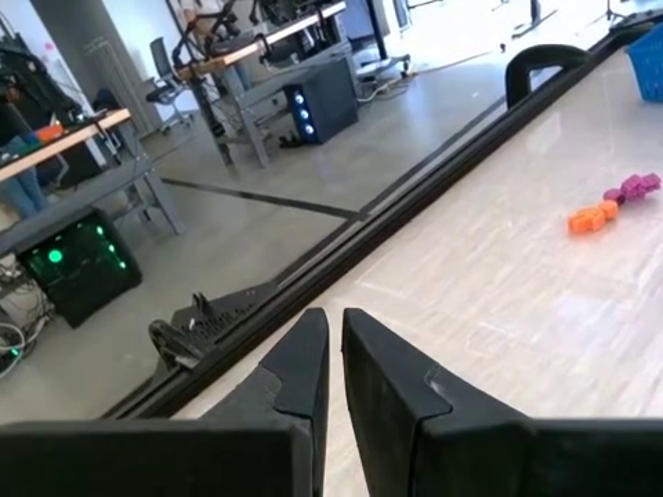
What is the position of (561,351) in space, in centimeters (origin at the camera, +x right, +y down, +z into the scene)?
(13.2, 6.0, 26.9)

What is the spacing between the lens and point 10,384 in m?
1.799

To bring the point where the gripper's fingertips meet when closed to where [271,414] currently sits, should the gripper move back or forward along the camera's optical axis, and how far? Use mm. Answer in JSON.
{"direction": "back", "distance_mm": 52}

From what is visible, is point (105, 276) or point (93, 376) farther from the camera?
point (105, 276)

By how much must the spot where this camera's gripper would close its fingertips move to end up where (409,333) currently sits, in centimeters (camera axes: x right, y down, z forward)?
(5.4, 3.9, 20.8)

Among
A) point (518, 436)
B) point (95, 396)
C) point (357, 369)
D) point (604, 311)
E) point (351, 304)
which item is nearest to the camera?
point (518, 436)

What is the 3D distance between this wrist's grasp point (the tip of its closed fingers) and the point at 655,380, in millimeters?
210

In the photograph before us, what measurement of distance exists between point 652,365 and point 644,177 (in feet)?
0.623

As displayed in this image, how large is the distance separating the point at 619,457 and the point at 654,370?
252 millimetres

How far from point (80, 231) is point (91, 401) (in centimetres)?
94.5

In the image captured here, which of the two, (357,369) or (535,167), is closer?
(357,369)

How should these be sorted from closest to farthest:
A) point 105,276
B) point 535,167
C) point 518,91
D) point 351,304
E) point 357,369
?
point 357,369
point 351,304
point 535,167
point 518,91
point 105,276

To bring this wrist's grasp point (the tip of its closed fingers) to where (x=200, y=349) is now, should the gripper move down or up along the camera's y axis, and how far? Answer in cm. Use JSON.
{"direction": "down", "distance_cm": 5.6}

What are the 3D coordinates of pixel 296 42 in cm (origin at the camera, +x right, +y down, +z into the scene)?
(-27.3, -156.0, 337.3)

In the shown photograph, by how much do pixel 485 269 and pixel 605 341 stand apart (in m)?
0.104

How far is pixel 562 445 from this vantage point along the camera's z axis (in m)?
0.037

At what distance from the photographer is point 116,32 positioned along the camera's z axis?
372.7 centimetres

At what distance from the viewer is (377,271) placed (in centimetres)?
40.0

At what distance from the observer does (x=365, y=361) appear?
8.2cm

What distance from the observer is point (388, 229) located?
442 mm

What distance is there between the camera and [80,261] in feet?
6.985

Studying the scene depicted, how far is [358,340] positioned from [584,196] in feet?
1.255

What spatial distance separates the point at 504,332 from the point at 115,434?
0.961 feet

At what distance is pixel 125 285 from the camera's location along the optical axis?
227.5 cm

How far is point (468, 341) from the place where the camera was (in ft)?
0.970

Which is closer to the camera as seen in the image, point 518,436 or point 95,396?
point 518,436

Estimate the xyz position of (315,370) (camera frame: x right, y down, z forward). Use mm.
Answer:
(-3, 20, 72)
